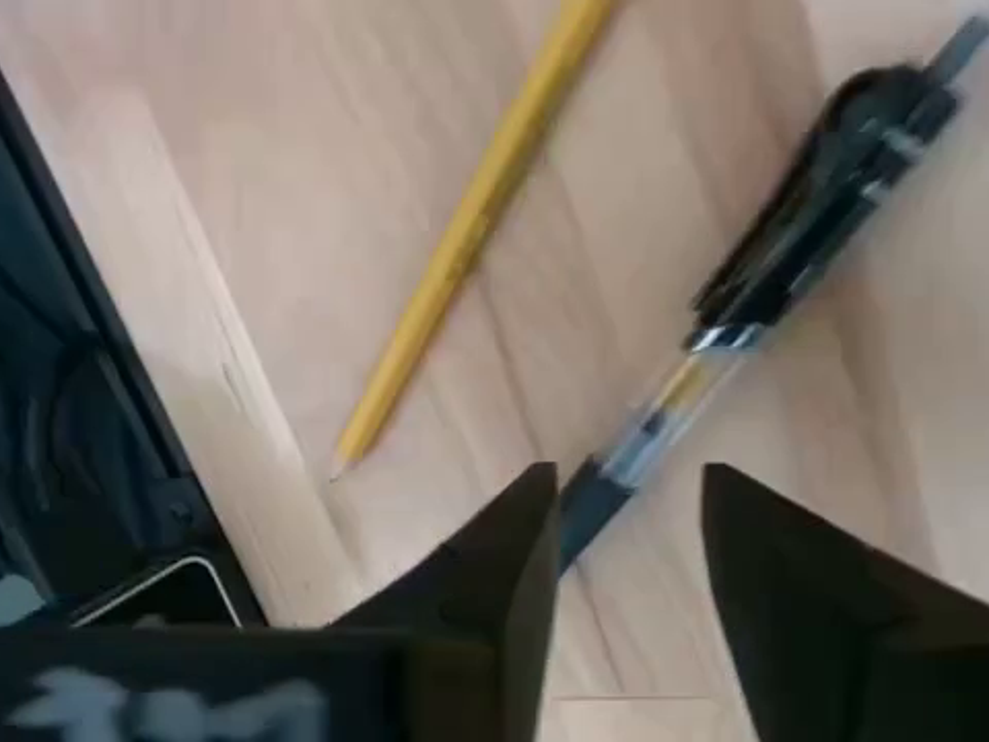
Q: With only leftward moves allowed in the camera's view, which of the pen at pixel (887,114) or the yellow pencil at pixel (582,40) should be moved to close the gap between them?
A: The pen.
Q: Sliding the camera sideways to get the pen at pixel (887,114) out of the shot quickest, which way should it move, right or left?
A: Left.
